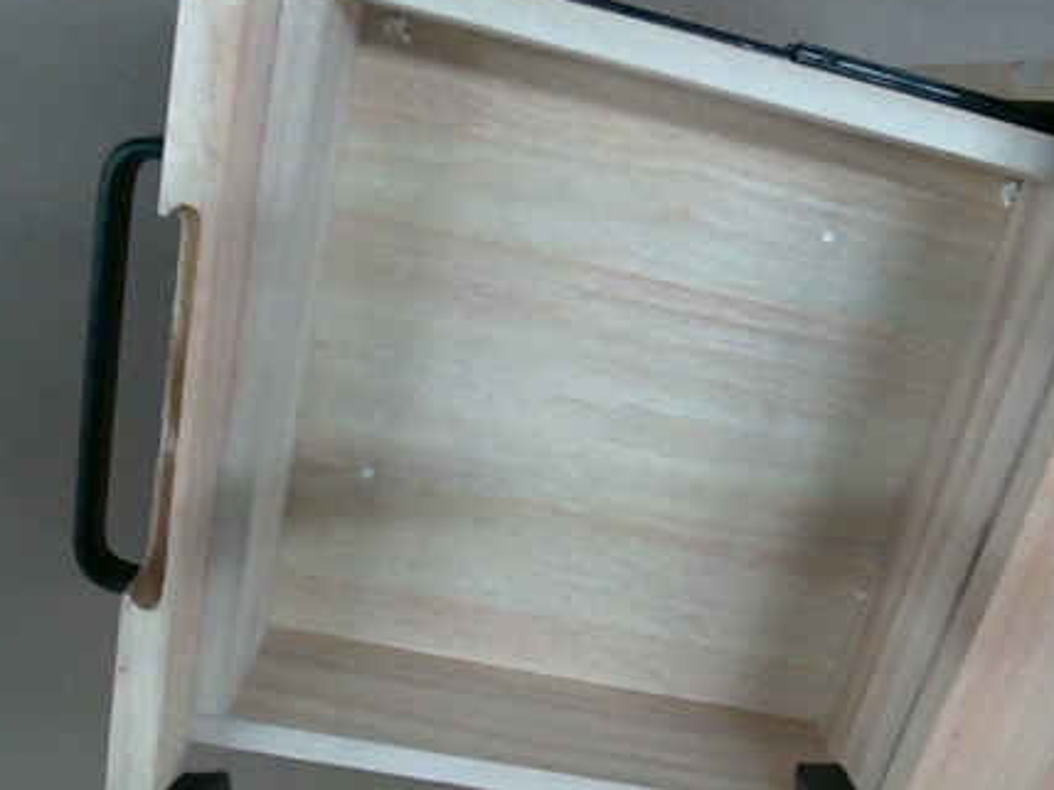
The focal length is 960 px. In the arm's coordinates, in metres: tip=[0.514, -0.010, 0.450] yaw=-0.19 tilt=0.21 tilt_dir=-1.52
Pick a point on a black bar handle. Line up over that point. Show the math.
Black bar handle: at (94, 397)
Going straight down, the gripper lands at: (513, 347)
Offset right in the image ≈ -0.147 m
Offset up in the image ≈ 0.001 m
Image right, in the arm's axes = (cos(yaw), sin(yaw)) = (cos(-0.19), sin(-0.19)) = (0.982, -0.189)
Image up, in the arm's axes = (-sin(yaw), cos(yaw)) = (0.189, 0.982)
Move = offset right · image right + offset up · image up = -0.147 · (0.982, -0.189) + 0.001 · (0.189, 0.982) = (-0.144, 0.029) m
Goal = tip + move = (0.514, -0.010) + (-0.144, 0.029) = (0.370, 0.019) m
Distance to move = √((-0.144)² + 0.029²) = 0.147 m
Lined up already (within 0.02 m)? 0.147 ≥ 0.02, so no
